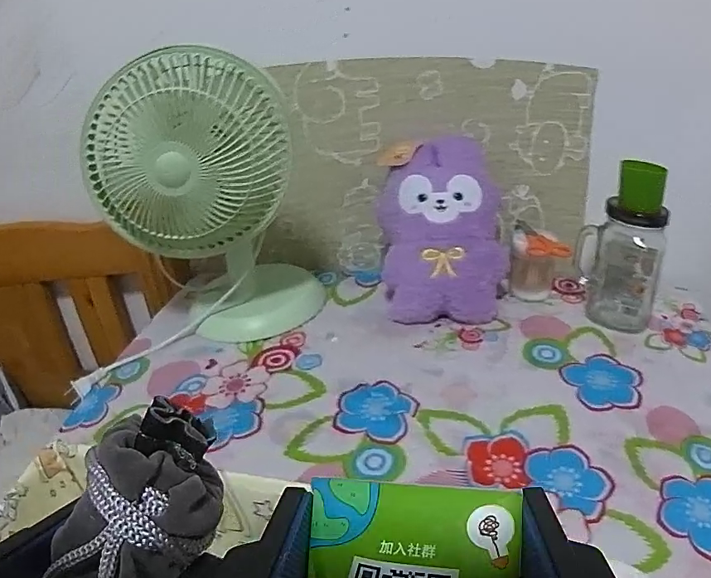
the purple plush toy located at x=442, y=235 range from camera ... 54.2 cm
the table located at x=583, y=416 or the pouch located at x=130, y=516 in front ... the pouch
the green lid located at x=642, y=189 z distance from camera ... 46.0 cm
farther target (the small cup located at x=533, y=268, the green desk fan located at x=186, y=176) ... the small cup
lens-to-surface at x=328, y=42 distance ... 58.4 cm
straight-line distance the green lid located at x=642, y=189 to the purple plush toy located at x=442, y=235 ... 21.9 cm
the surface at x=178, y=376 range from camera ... 51.6 cm
